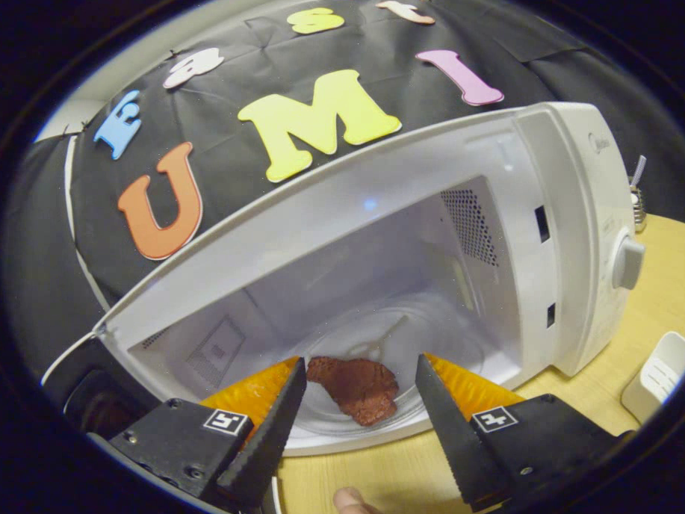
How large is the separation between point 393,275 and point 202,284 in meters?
0.307

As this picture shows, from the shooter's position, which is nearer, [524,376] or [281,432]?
[281,432]

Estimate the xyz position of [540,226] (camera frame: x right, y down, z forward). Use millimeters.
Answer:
(117, -22, 105)

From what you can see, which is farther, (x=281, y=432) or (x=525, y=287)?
(x=525, y=287)

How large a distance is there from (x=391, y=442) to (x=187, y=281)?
0.251 meters

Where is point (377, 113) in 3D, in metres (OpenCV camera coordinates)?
(0.085, -0.419, 0.503)

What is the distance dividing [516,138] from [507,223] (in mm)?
56

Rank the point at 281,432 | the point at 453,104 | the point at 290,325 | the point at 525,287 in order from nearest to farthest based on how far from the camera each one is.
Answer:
1. the point at 281,432
2. the point at 525,287
3. the point at 290,325
4. the point at 453,104

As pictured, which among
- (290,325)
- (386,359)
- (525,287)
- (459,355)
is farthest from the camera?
(290,325)

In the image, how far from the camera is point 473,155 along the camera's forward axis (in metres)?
0.094

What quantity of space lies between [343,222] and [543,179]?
11.6 cm

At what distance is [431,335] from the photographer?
0.843 ft

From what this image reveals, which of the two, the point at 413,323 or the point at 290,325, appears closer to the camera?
the point at 413,323

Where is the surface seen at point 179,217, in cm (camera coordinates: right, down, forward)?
(-42.7, -12.3, 51.2)

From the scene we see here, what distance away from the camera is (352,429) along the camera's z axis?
169 mm

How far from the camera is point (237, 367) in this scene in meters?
0.248

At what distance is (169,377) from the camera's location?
136 mm

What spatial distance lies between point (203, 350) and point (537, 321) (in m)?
0.318

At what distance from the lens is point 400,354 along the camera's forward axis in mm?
252

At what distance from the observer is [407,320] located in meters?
0.302

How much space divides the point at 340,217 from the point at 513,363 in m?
0.208

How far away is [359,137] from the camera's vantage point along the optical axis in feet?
1.703

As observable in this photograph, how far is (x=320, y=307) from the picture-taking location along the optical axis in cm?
38.5
